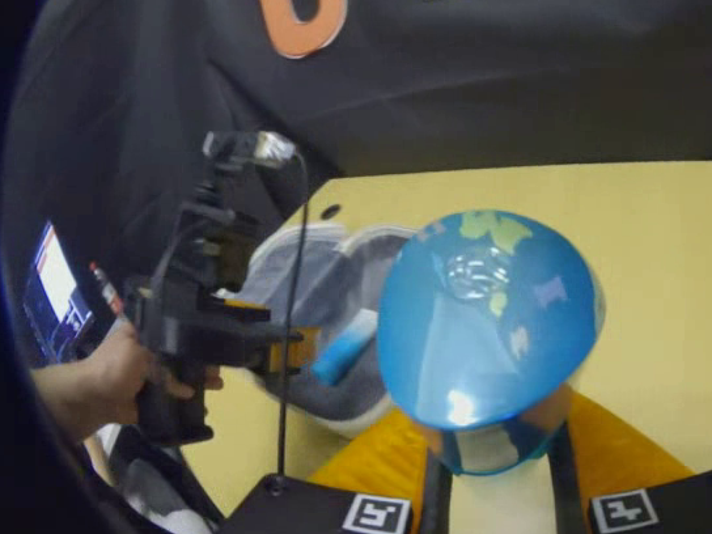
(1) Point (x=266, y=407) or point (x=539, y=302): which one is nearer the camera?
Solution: Point (x=539, y=302)
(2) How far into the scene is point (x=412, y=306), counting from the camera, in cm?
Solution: ~7.9 centimeters
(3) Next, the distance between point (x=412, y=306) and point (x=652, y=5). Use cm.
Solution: ~69.4 centimeters
